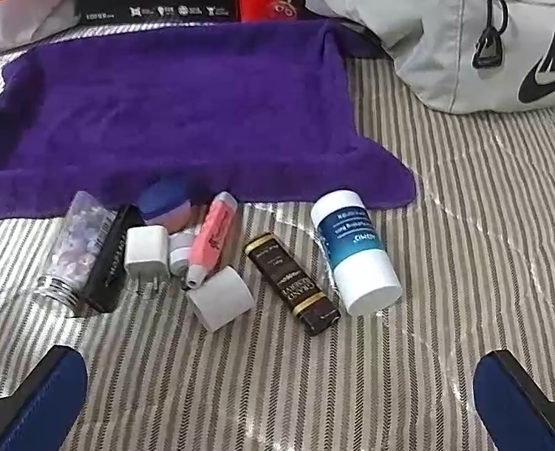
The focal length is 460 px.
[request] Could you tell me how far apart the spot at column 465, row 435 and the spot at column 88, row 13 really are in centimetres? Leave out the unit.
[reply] 60.0
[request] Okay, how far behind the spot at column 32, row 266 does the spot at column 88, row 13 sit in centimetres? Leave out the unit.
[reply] 20.4
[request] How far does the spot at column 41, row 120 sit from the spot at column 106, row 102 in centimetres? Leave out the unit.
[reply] 7.0
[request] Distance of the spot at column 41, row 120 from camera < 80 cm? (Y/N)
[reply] Y
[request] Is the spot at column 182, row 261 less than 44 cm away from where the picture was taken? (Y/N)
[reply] Y
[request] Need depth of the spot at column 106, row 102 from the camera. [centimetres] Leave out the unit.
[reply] 41.0
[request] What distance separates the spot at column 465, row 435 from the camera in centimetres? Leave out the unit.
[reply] 22.6
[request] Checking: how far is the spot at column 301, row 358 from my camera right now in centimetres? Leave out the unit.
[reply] 26.2
